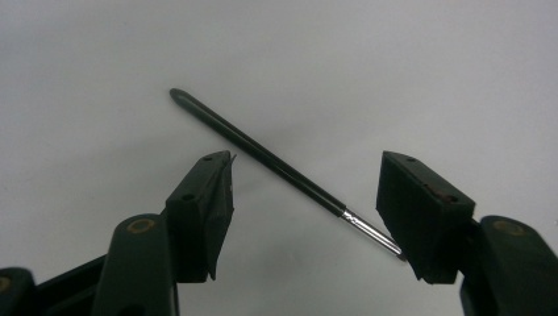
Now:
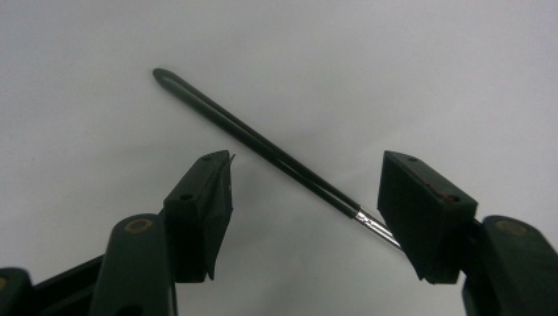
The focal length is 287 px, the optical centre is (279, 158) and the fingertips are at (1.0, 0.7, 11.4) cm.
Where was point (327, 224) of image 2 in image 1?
[317, 223]
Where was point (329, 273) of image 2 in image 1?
[321, 269]
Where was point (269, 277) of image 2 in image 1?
[266, 273]
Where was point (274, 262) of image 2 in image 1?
[271, 260]
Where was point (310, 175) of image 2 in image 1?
[301, 177]
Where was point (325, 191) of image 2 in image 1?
[315, 192]
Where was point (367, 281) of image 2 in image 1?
[356, 276]
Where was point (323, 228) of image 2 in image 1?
[314, 227]
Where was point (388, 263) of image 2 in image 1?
[375, 260]
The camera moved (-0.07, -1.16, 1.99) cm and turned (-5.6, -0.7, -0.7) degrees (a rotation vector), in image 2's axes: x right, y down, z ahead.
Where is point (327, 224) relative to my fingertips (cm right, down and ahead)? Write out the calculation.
In image 1: (317, 223)
Lens distortion: small
Corrected for the turn = (317, 223) rotated by (5.6, 0.7, 0.7) degrees = (319, 195)
Parallax in y = 195 - 224 = -29 px
Pixels from centre = 195 - 158 = 37 px
Depth = (focal length * move down - pixels from centre * move ahead) / parallax = (287 * (-1.16) - 37 * 1.99) / (-29) = (-332.92 - 73.63) / (-29) = -406.55 / (-29) = 14.0 cm
Right of the camera = (x - centre x) * depth / focal length = (327 - 279) * 14.0 / 287 = 2.3 cm
Down from the camera = (y - centre y) * depth / focal length = (224 - 158) * 14.0 / 287 = 3.2 cm
Offset = (right, down, depth) - fingertips = (2.3, 3.2, 14.0) - (1.0, 0.7, 11.4) = (1.3, 2.5, 2.6) cm
Between the fingers? no
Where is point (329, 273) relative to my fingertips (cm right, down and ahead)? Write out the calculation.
In image 1: (321, 269)
Lens distortion: small
Corrected for the turn = (321, 269) rotated by (5.6, 0.7, 0.7) degrees = (322, 239)
Parallax in y = 239 - 273 = -34 px
Pixels from centre = 239 - 158 = 81 px
Depth = (focal length * move down - pixels from centre * move ahead) / parallax = (287 * (-1.16) - 81 * 1.99) / (-34) = (-332.92 - 161.19) / (-34) = -494.11 / (-34) = 14.5 cm
Right of the camera = (x - centre x) * depth / focal length = (329 - 279) * 14.5 / 287 = 2.5 cm
Down from the camera = (y - centre y) * depth / focal length = (273 - 158) * 14.5 / 287 = 5.8 cm
Offset = (right, down, depth) - fingertips = (2.5, 5.8, 14.5) - (1.0, 0.7, 11.4) = (1.5, 5.1, 3.1) cm
Between the fingers? no
